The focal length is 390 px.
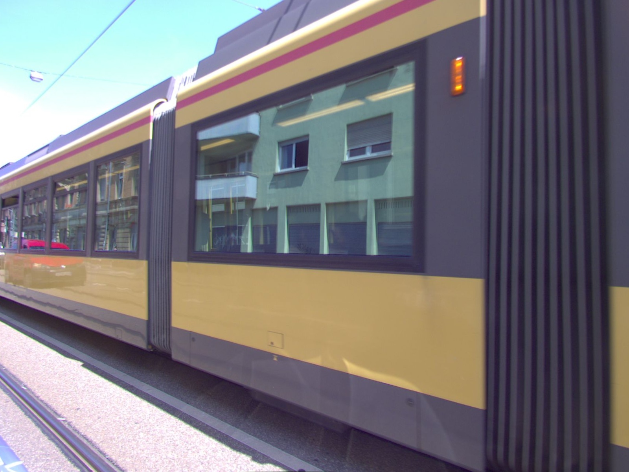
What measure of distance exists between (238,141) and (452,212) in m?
1.83

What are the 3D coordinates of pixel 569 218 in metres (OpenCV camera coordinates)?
(1.11, -0.08, 1.79)

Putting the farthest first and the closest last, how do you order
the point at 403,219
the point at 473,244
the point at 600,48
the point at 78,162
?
the point at 78,162
the point at 403,219
the point at 473,244
the point at 600,48

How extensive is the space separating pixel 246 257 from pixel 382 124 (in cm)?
148

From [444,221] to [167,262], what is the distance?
9.14 ft

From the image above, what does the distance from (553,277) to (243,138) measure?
7.64ft

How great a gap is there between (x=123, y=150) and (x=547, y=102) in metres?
4.34

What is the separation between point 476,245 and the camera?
6.97ft

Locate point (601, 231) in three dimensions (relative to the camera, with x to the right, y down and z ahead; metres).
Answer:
(1.19, -0.02, 1.70)

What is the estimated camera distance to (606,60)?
172cm

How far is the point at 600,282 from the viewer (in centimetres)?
170

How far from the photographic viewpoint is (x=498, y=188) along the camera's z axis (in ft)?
14.2

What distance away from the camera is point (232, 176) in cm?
326

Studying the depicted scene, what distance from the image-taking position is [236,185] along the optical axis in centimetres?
318

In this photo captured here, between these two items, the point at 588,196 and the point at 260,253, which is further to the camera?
the point at 260,253

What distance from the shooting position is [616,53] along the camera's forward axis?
170 cm

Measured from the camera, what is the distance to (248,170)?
3184 mm

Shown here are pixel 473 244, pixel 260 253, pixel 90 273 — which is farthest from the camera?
pixel 90 273

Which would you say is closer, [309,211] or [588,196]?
[588,196]

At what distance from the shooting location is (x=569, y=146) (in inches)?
70.5

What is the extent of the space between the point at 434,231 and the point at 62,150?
607cm

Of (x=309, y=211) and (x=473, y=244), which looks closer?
(x=473, y=244)

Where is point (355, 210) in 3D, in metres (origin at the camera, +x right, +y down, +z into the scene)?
(0.26, -0.16, 2.51)
